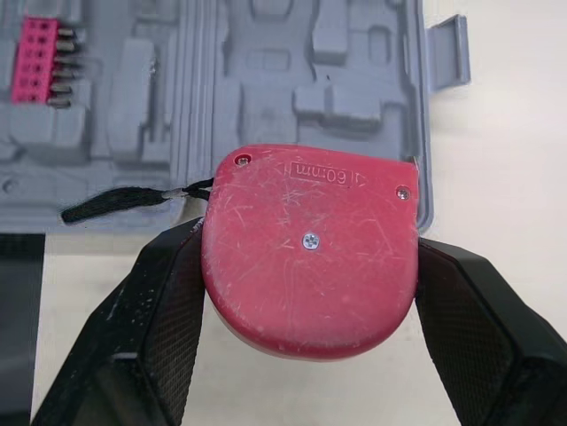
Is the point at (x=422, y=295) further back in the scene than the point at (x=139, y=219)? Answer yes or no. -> no
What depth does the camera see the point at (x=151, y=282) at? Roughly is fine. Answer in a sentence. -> I'd say 7 cm.
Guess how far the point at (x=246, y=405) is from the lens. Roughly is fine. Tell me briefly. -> Approximately 17 cm.
